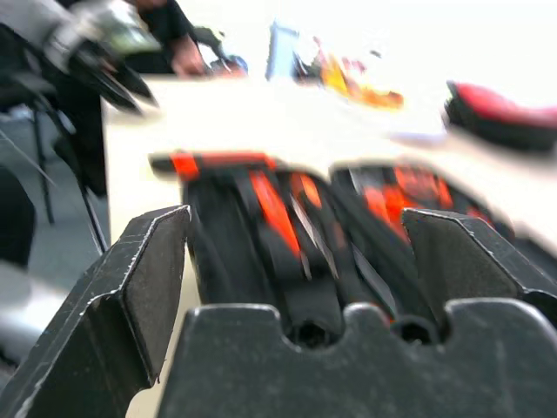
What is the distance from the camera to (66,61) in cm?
39.4

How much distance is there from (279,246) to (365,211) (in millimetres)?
87

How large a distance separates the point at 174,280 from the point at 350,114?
22.63 inches

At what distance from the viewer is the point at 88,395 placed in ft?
0.18

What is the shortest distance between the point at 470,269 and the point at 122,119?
0.47 meters

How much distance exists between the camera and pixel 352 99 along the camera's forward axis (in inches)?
24.20

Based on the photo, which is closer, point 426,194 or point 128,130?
point 426,194

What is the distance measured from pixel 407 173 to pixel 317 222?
0.14 meters

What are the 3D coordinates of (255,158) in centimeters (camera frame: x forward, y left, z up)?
(40.6, 2.2, 5.4)

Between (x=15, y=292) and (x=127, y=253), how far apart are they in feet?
1.25

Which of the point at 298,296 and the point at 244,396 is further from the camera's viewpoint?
the point at 298,296

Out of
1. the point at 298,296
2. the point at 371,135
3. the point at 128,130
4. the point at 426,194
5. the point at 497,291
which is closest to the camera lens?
the point at 497,291

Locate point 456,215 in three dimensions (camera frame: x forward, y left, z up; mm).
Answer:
(79, -42, -3)

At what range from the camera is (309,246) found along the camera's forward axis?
0.25 meters

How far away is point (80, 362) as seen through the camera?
0.05m

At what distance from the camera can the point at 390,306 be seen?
8.54 inches

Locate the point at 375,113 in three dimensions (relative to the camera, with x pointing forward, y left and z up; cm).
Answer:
(57.7, -16.9, 15.2)

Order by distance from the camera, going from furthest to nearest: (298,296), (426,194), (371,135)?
(371,135) > (426,194) > (298,296)

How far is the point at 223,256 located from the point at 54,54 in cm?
33.7

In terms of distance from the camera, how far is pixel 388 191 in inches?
13.08

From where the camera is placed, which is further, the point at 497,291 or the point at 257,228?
the point at 257,228

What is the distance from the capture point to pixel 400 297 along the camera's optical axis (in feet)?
0.74

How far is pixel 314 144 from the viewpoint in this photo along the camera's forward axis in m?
0.47
